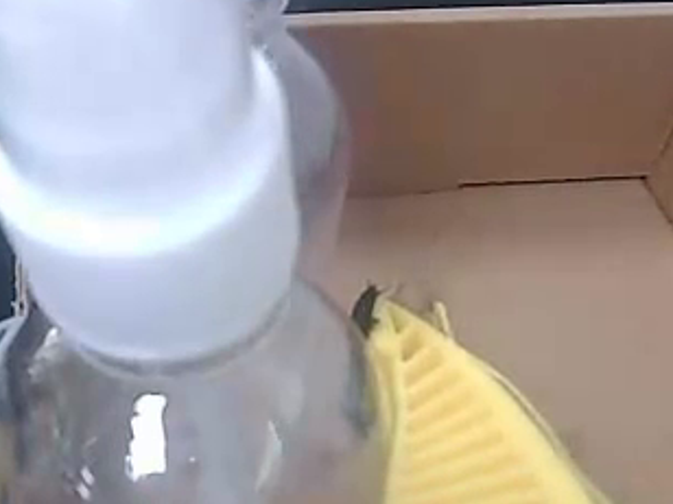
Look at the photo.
Question: Depth reading at the spot at pixel (654, 260) in mm? Number only.
Answer: 257

Question: If I drew a straight line from the box located at (553, 221) to the spot at pixel (639, 389), how long would it be in mm? Number only.
Answer: 48

Question: Check whether the distance from the camera to the box located at (553, 221) is below 210 mm. Return a boolean.
Answer: False

Question: Checking: how far is the spot at pixel (466, 162) from my camera right now in mm? Number only.
Answer: 251

Question: At what distance from the camera does the spot at pixel (639, 389) appear in mm? Number only.
Answer: 232

Question: the depth at the spot at pixel (575, 317) in mm? Number only.
Answer: 242

Question: Tell me if the spot at pixel (597, 12) is nearer to the camera than 540 mm. Return a boolean.
Answer: True

